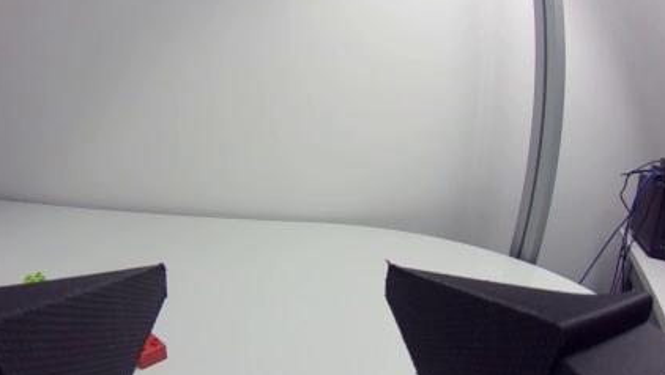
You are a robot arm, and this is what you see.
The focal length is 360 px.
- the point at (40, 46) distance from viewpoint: 23.5in
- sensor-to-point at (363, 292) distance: 19.6in
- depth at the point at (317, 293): 19.0in
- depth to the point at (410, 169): 33.0in
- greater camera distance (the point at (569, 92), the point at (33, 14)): the point at (569, 92)
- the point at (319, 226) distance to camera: 30.5in
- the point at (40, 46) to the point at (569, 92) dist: 55.4in
